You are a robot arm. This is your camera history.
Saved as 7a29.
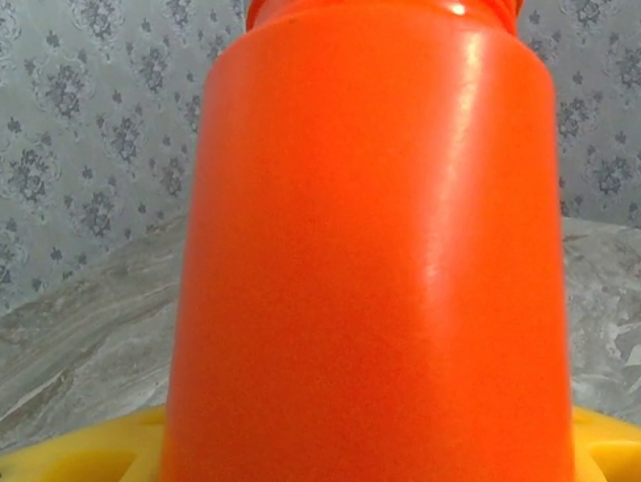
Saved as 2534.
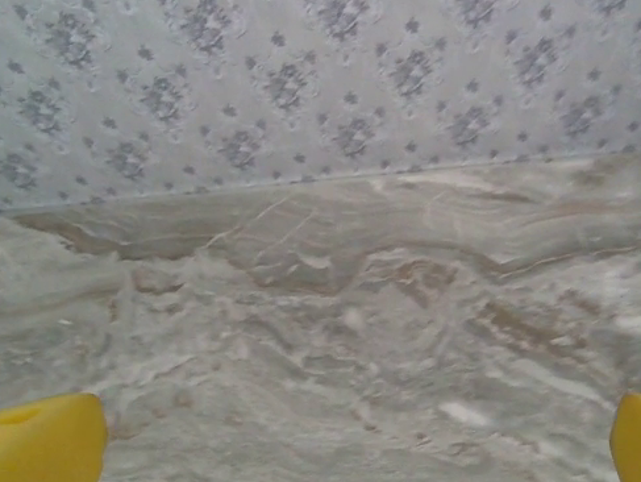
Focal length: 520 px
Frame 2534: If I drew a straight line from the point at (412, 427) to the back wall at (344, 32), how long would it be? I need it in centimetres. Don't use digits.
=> thirty-two centimetres
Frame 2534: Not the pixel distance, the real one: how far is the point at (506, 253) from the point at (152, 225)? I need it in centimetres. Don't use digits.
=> thirty-four centimetres
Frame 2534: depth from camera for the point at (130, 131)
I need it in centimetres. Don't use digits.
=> fifty-one centimetres
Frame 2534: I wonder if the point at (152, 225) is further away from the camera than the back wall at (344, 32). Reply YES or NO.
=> YES
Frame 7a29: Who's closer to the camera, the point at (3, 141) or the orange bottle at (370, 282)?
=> the orange bottle at (370, 282)
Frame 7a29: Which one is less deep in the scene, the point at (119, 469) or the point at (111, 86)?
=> the point at (119, 469)
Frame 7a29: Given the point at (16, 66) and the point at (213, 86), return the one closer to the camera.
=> the point at (213, 86)
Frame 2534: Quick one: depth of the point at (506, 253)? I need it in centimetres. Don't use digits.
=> forty-four centimetres
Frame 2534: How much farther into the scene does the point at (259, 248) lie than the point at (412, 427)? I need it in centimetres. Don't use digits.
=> thirteen centimetres
